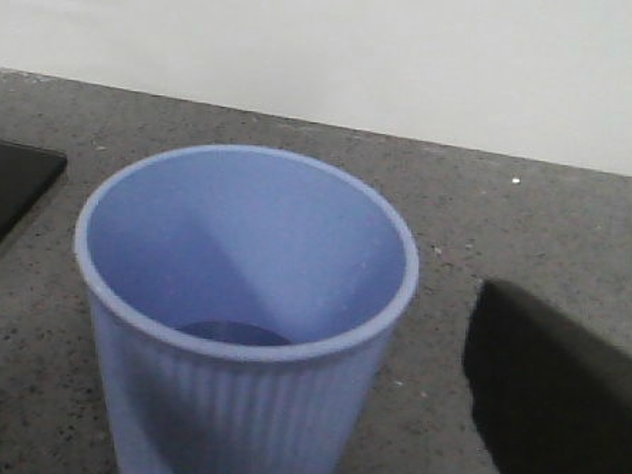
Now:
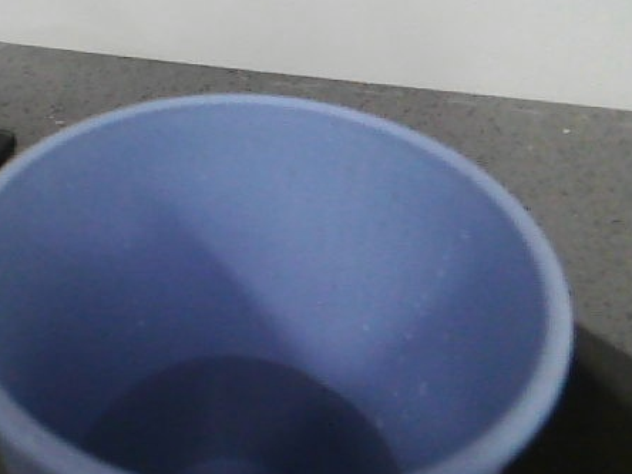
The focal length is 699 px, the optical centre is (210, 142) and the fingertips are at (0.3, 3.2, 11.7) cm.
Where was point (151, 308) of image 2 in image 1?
[177, 283]
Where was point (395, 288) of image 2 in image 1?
[335, 276]
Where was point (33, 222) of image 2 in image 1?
[114, 223]
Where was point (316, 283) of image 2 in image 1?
[283, 275]
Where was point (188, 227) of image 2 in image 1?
[208, 230]
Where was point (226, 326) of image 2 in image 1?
[223, 300]
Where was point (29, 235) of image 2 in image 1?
[111, 230]
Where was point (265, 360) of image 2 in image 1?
[248, 324]
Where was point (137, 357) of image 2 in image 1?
[165, 315]
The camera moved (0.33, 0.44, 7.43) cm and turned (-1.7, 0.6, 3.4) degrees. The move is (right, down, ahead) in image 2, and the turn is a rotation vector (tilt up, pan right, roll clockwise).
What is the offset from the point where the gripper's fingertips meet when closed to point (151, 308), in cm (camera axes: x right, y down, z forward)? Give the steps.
Match in image 1: (177, 283)
Lens distortion: small
Without the rotation = (177, 283) rotated by (1.7, -0.6, -3.4) degrees = (178, 264)
Parallax in y = 264 - 308 = -44 px
Pixels from centre = 264 - 142 = 122 px
Depth = (focal length * move down - pixels from centre * move ahead) / parallax = (699 * 0.44 - 122 * 7.43) / (-44) = (307.56 - 906.46) / (-44) = -598.9 / (-44) = 13.6 cm
Right of the camera = (x - centre x) * depth / focal length = (151 - 210) * 13.6 / 699 = -1.1 cm
Down from the camera = (y - centre y) * depth / focal length = (308 - 142) * 13.6 / 699 = 3.2 cm
Offset = (right, down, depth) - fingertips = (-1.1, 3.2, 13.6) - (0.3, 3.2, 11.7) = (-1.4, 0.0, 1.9) cm
Between the fingers? no
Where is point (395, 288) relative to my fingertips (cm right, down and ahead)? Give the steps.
Match in image 1: (335, 276)
Lens distortion: small
Without the rotation = (335, 276) rotated by (1.7, -0.6, -3.4) degrees = (334, 247)
Parallax in x = 334 - 395 = -61 px
Pixels from centre = 334 - 210 = 124 px
Depth = (focal length * move right - pixels from centre * move ahead) / parallax = (699 * 0.33 - 124 * 7.43) / (-61) = (230.67 - 921.32) / (-61) = -690.65 / (-61) = 11.3 cm
Right of the camera = (x - centre x) * depth / focal length = (395 - 210) * 11.3 / 699 = 3.0 cm
Down from the camera = (y - centre y) * depth / focal length = (288 - 142) * 11.3 / 699 = 2.4 cm
Offset = (right, down, depth) - fingertips = (3.0, 2.4, 11.3) - (0.3, 3.2, 11.7) = (2.7, -0.8, -0.4) cm
Between the fingers? maybe
